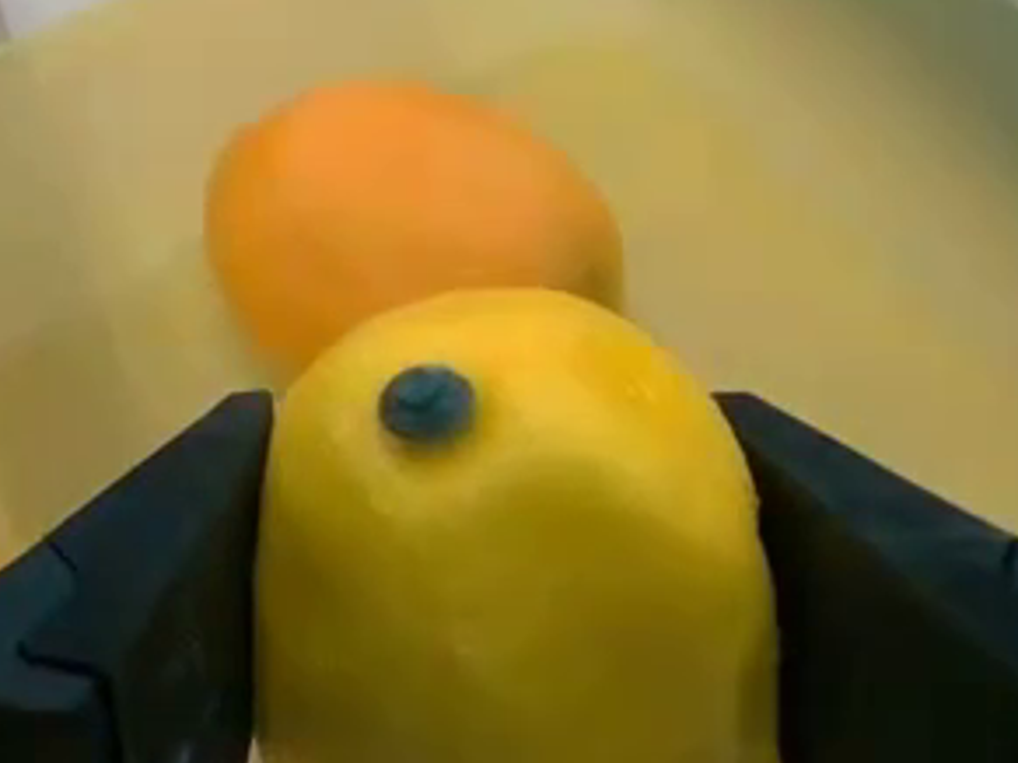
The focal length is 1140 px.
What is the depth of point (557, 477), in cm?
8.0
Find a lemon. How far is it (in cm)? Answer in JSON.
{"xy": [515, 600], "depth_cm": 7.9}
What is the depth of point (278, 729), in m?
0.087
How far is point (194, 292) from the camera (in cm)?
24.6
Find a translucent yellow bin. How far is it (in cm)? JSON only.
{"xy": [967, 250], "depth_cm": 22.7}
